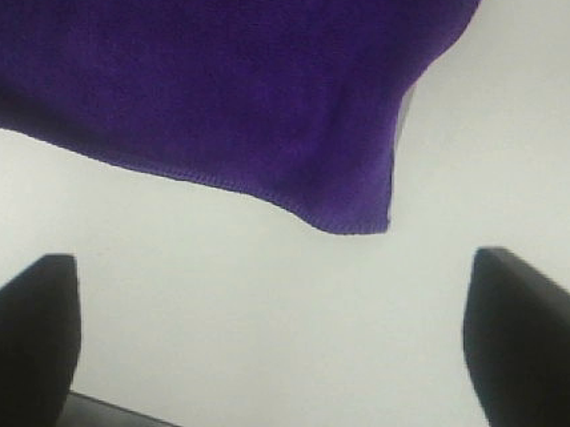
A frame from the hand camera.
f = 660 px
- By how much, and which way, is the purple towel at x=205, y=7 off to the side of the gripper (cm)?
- left 2.2cm
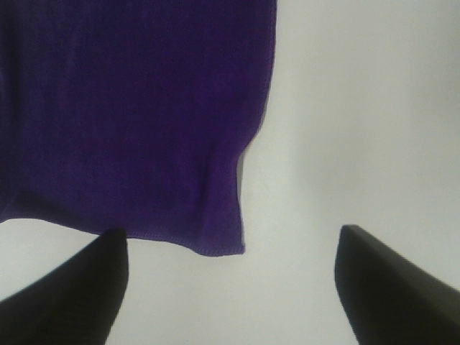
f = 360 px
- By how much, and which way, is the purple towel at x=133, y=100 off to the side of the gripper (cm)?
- left 6.8cm
